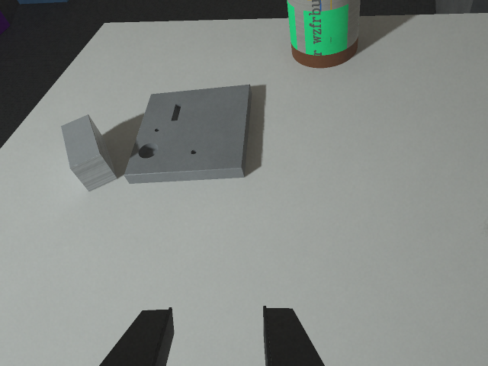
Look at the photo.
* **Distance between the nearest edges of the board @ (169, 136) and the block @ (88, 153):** 13 millimetres
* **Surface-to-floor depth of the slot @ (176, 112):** 5 millimetres
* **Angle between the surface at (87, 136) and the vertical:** 90°
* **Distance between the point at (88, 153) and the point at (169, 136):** 71 millimetres
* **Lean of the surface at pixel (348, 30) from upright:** 0°
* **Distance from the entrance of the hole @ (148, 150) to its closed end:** 8 millimetres
